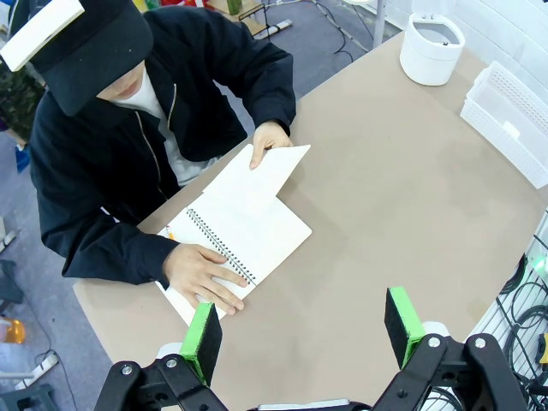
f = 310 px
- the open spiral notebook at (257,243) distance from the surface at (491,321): 0.59 meters.
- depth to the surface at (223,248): 0.56 meters.
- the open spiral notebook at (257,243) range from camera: 0.56 meters.
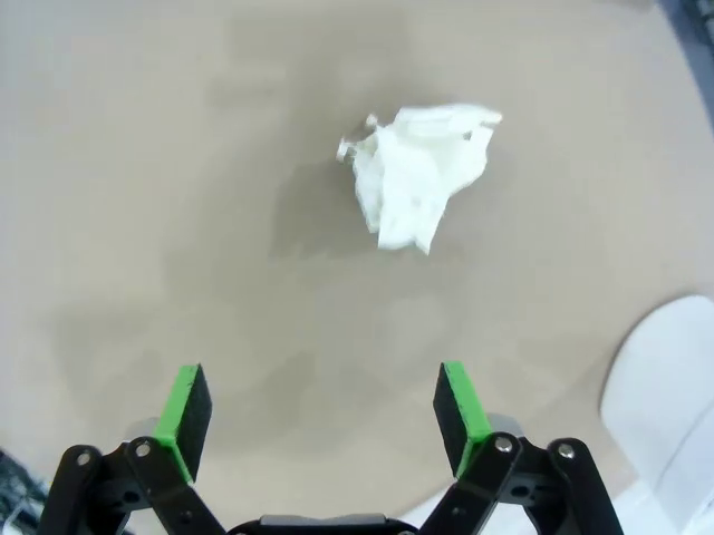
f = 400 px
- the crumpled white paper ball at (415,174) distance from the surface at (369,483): 0.23 meters.
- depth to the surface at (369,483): 0.28 meters.
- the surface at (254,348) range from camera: 0.22 meters.
